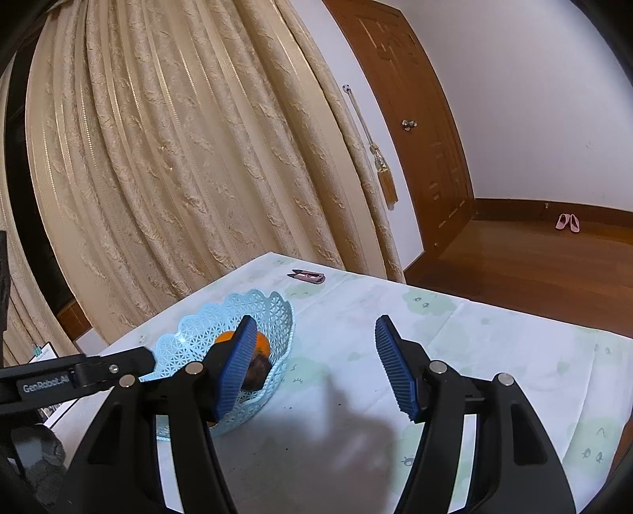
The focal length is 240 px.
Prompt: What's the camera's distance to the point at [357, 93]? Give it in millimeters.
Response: 1045

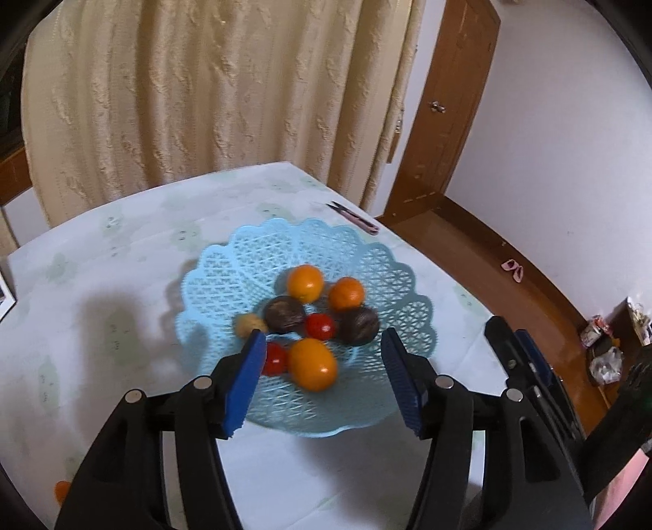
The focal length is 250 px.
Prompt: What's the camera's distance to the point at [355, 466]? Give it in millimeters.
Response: 149

